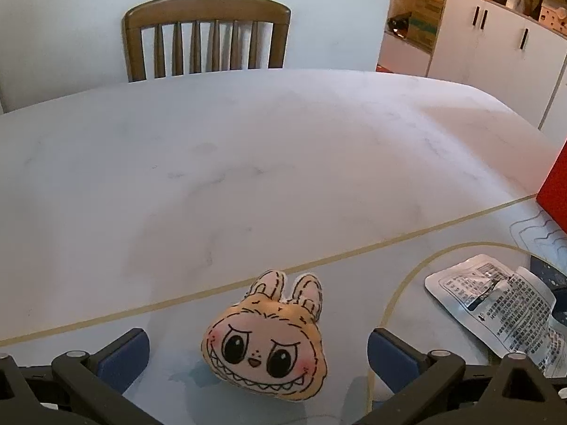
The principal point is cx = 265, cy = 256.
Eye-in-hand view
Operator: Camera-frame coordinates of the yellow-orange soft toy (x forward, y right, z up), in mm?
Robot: (132, 2, -37)
Operator: Estimate the offset from the camera to the toothy grin in mm, expressed along x forward, y right, z up.
Robot: (136, -14, -50)
